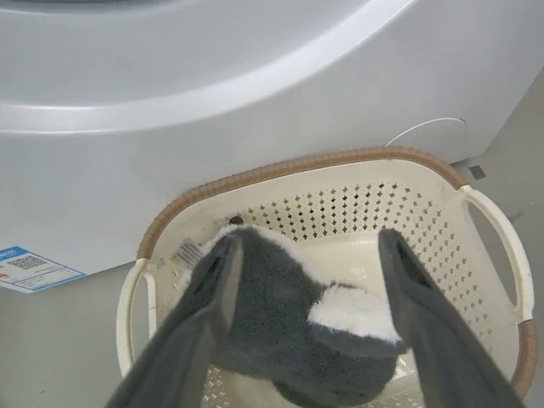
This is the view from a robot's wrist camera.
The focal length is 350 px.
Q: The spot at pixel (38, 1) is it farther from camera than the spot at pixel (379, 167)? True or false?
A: False.
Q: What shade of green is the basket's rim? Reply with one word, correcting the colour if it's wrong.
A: Brown
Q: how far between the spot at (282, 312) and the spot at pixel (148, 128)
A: ~17.8 cm.
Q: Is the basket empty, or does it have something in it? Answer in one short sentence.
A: The basket has a dark fuzzy item with white fluffy parts in it.
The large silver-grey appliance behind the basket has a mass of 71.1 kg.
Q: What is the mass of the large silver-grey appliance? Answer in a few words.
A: 71.1 kg
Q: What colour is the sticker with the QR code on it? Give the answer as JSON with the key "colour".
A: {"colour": "blue and white"}
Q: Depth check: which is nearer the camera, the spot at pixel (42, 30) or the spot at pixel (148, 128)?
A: The spot at pixel (42, 30).
